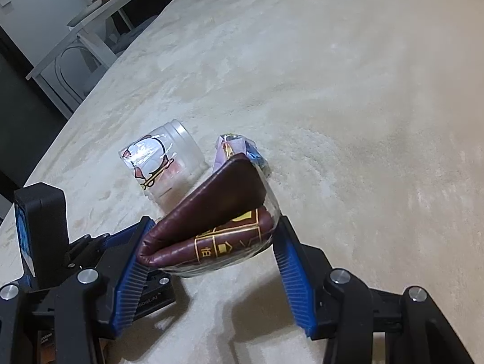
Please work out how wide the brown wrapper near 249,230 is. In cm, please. 1.0
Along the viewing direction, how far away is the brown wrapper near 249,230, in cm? 9.2
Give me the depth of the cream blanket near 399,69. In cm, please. 23.3
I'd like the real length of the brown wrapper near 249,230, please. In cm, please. 4.2
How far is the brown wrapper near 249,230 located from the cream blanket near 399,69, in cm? 26.0
